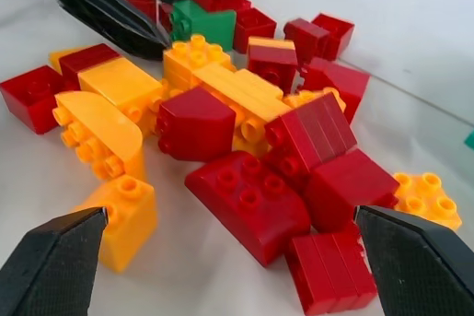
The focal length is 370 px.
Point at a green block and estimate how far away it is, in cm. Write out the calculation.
Position in the image: (190, 19)
Opposite edges: (170, 17), (234, 31)
Size in the image = √((234 - 170)² + (31 - 17)²) = 66 px
Real size ≈ 4.8 cm
Distance from the camera = focal length · real size / size in the image = 370 · 4.8 / 66 = 26.9 cm
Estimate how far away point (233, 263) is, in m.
0.166
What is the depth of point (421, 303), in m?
0.072
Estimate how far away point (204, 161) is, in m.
0.204
